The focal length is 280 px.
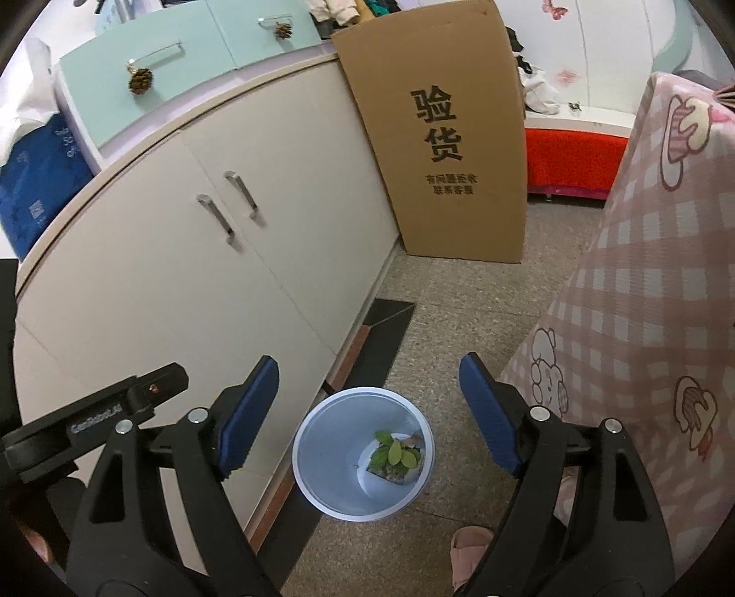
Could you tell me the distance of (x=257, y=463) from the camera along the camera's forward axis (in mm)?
527

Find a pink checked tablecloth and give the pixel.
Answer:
(653,294)

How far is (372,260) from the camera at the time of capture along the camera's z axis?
0.907 m

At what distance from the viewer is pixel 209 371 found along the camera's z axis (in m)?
0.429

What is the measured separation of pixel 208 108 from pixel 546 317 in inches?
21.72

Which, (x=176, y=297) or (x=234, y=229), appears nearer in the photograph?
(x=176, y=297)

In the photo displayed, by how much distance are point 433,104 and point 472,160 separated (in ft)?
0.614

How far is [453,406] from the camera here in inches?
25.33

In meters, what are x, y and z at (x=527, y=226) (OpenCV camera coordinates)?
(0.621, -0.222, 0.977)

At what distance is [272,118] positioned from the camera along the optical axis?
0.483 m

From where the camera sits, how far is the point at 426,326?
2.753ft

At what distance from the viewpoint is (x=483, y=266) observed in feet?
3.028

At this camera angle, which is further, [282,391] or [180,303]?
[282,391]

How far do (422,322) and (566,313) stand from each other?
70.4 centimetres

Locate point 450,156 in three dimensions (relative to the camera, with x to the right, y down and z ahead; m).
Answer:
(0.225, -0.348, 0.709)

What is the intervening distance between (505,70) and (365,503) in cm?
102.7

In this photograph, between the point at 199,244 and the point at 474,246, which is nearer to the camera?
the point at 199,244

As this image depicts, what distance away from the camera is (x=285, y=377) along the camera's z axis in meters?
0.607
